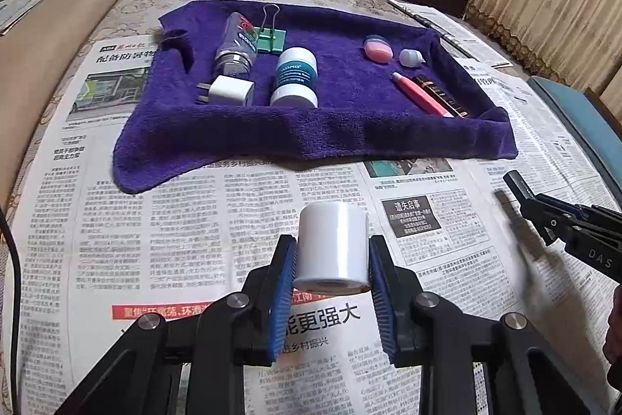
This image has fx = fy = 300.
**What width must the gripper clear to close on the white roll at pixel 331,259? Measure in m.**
I'd put it at 0.026 meters.

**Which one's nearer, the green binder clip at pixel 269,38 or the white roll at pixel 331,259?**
I'd say the white roll.

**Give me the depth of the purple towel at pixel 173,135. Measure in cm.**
The depth is 16.9 centimeters.

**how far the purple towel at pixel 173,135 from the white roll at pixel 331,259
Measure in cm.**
Just about 13.3 centimeters.

